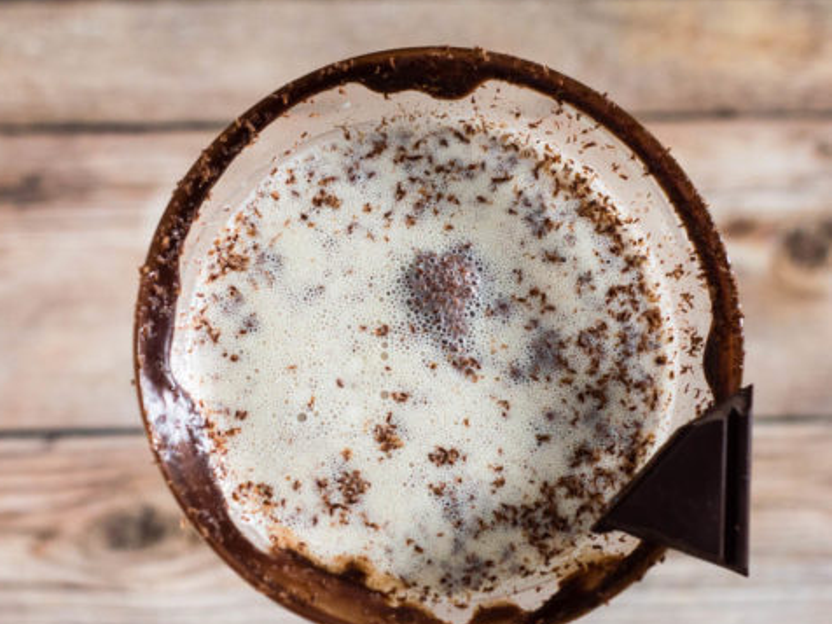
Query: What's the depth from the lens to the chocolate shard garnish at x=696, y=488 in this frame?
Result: 20.1 cm or so.
